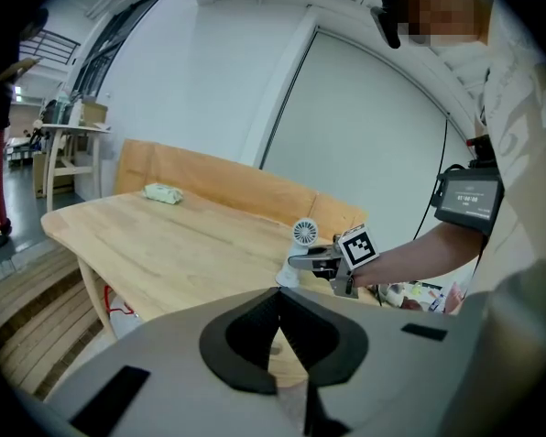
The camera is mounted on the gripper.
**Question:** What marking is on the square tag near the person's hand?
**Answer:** It has a black and white blocky pattern, like a fiducial marker.

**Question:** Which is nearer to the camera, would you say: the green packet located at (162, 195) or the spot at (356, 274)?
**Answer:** spot at (356, 274)

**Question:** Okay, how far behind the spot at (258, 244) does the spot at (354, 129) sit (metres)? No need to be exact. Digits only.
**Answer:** 0.41

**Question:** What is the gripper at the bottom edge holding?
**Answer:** It isn't holding anything.

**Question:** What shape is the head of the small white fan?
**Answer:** Round

